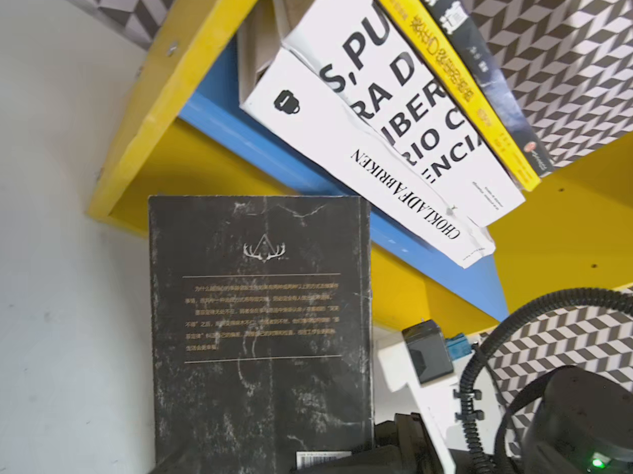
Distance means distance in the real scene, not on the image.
distance pixel [271, 292] to pixel [356, 465]:
0.121m.
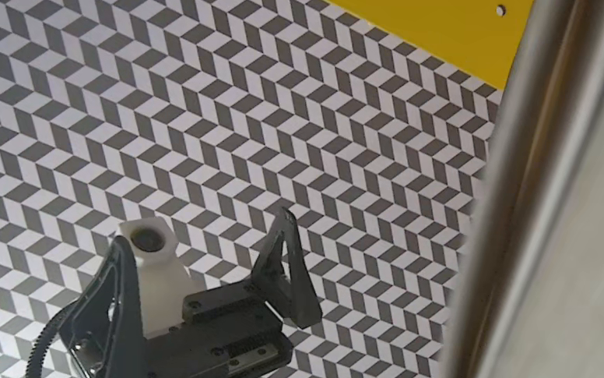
distance pixel [465, 185] to pixel [258, 123]:
0.271m.
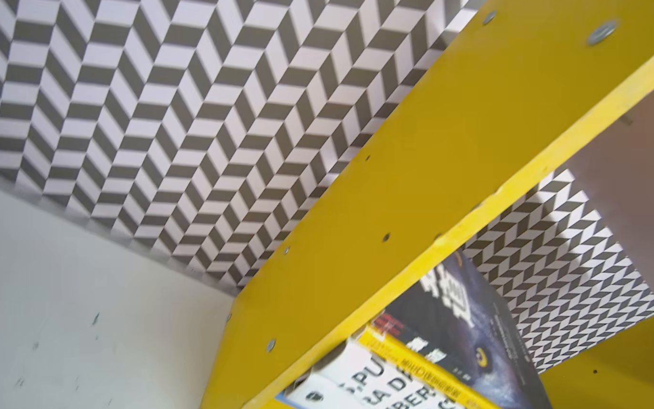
distance pixel [513, 149] to pixel [598, 49]:
0.051m.
